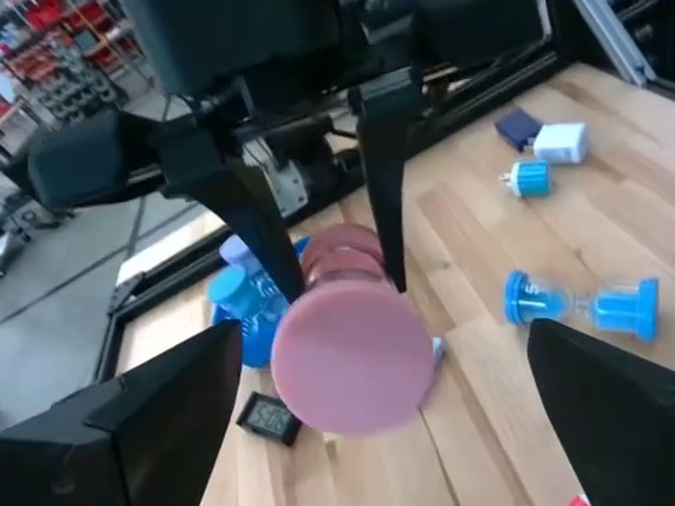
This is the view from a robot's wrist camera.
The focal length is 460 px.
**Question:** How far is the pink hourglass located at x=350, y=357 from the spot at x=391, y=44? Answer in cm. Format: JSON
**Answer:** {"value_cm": 12.0}

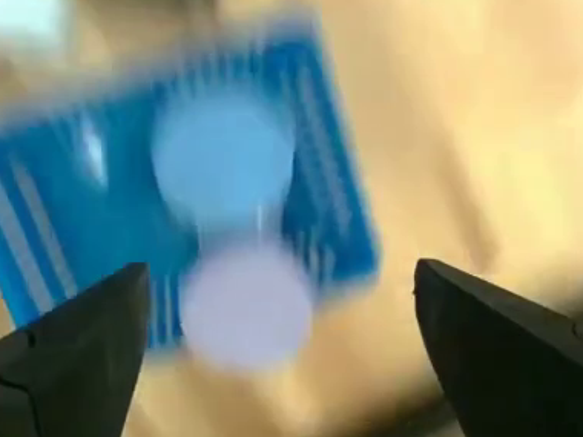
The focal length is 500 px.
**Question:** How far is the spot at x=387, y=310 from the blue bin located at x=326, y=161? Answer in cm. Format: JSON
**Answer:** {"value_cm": 11.4}

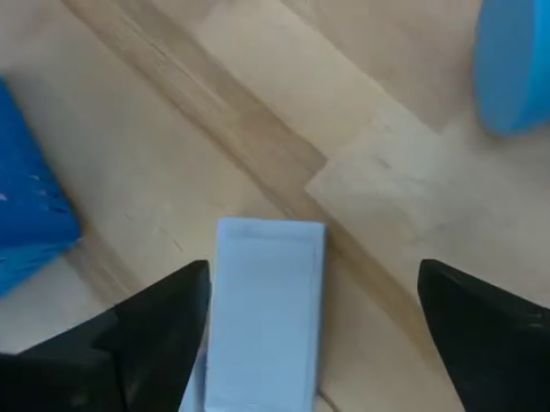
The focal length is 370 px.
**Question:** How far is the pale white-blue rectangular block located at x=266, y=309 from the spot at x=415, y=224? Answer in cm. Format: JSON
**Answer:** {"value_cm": 5.5}

